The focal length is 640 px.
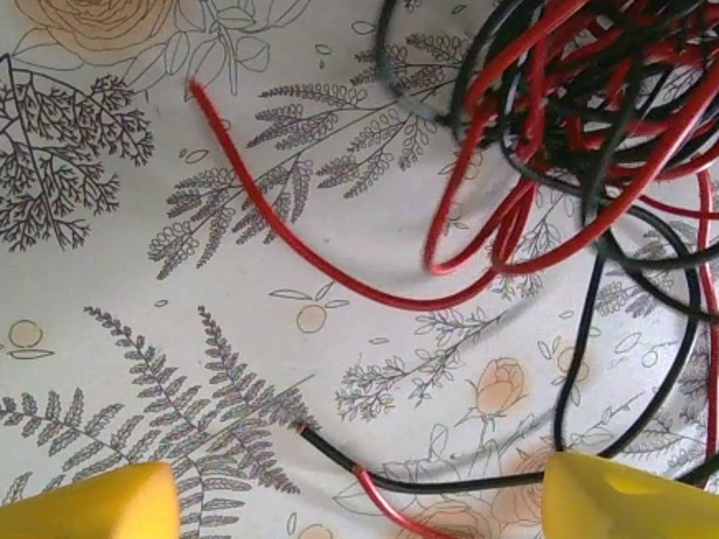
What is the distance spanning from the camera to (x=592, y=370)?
21.3 centimetres

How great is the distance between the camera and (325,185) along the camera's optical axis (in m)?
0.177

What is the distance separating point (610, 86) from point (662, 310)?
0.330 feet

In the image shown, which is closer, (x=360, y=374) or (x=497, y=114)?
(x=497, y=114)

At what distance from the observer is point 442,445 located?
0.652 ft

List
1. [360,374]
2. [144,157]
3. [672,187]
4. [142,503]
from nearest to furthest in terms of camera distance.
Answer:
1. [142,503]
2. [144,157]
3. [360,374]
4. [672,187]

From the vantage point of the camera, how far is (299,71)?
0.559 feet

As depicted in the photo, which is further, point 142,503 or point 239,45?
point 239,45

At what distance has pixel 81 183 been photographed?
0.158 meters

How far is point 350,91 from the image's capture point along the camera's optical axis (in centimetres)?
17.5

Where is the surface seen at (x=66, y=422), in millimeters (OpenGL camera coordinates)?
(-75, -39, -164)

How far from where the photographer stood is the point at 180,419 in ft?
0.568

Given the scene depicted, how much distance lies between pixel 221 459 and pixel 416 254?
0.261ft

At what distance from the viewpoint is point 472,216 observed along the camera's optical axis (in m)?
0.192

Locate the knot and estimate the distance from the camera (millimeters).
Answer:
(607, 73), 146 millimeters

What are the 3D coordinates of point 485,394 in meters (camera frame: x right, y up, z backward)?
(0.039, -0.039, -0.201)

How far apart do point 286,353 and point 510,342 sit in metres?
0.071

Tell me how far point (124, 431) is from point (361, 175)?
0.094 m
